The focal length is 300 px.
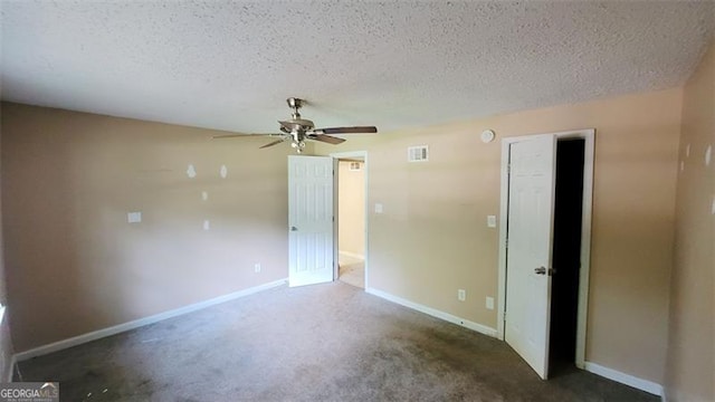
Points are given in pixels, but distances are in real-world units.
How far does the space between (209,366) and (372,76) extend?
268 centimetres

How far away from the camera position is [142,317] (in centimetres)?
329

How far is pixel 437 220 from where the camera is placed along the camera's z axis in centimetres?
352

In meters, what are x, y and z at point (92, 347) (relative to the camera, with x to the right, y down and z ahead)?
(-2.51, 1.39, 2.83)

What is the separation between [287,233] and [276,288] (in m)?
0.83

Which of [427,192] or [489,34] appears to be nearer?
[489,34]

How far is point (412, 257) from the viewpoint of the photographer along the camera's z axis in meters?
3.81

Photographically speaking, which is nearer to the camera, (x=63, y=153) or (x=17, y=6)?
(x=17, y=6)

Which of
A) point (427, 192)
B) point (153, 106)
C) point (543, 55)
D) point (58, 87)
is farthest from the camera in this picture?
point (427, 192)

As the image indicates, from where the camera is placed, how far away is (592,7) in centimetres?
116

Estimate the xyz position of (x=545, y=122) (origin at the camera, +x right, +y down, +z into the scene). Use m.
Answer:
(1.69, -0.71, 2.68)

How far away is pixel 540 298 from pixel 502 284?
0.54m

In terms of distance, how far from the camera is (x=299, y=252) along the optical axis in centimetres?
463

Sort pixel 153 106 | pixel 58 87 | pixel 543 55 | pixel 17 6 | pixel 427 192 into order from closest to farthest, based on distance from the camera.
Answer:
pixel 17 6
pixel 543 55
pixel 58 87
pixel 153 106
pixel 427 192

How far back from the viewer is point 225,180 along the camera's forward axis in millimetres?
3930

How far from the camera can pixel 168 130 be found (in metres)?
3.42

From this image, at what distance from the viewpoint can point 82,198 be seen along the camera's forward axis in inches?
113

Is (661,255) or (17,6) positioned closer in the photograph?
(17,6)

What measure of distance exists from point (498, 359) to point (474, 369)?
1.03ft

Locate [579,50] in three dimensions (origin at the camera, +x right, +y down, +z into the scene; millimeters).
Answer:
(1134, -769, 1533)

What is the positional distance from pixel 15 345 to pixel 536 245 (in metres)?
4.54

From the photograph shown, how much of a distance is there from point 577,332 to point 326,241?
3330mm

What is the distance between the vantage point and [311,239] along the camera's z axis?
4723 millimetres
